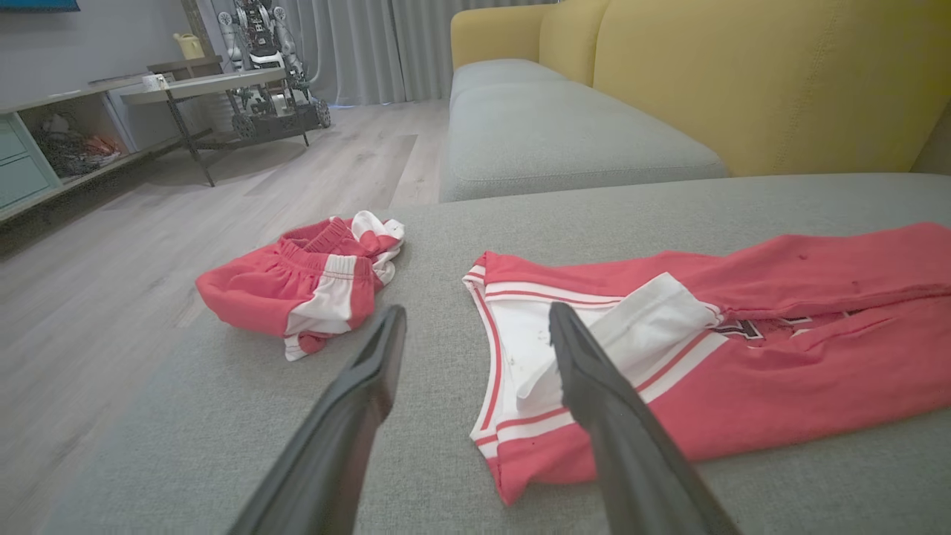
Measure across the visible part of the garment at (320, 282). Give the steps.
True size ≈ 16.4 cm
Opposite edges: (234, 325), (401, 243)
Size in pixels = sqrt((401 - 234)^2 + (325 - 243)^2) = 186 px
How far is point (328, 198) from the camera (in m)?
1.544
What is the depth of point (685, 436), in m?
0.197
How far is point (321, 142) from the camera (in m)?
2.352
